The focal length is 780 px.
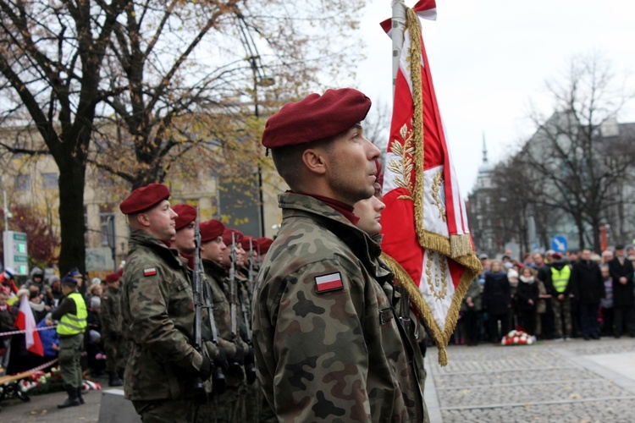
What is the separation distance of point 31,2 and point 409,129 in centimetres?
1146

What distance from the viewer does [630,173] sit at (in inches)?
1965

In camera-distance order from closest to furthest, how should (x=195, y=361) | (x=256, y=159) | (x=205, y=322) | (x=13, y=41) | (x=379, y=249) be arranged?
(x=379, y=249) → (x=195, y=361) → (x=205, y=322) → (x=13, y=41) → (x=256, y=159)

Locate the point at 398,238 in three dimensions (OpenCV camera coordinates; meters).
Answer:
(0.51, 0.17, 4.89)

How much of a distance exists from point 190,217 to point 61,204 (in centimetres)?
1038

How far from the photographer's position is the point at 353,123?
243 cm

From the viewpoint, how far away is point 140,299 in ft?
15.5

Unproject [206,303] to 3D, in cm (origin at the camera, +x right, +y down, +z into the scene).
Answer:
(-80, 66, 561)

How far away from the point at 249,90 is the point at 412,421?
1526 cm

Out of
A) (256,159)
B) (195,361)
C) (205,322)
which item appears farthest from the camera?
(256,159)

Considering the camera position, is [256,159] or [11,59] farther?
[256,159]

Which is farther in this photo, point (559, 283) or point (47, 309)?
point (559, 283)

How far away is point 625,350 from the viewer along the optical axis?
14.5 meters

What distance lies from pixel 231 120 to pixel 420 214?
43.1ft

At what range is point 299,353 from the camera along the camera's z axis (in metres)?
2.04

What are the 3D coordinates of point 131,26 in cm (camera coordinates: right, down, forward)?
(-376, -375, 1580)

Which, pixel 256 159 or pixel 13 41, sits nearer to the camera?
pixel 13 41

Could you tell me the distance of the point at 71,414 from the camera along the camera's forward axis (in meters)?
10.7

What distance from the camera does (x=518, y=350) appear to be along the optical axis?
16.4m

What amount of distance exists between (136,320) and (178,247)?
5.60 ft

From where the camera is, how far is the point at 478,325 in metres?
19.2

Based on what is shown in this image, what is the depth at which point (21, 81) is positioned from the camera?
15.1 m

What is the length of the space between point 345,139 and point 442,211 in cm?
279
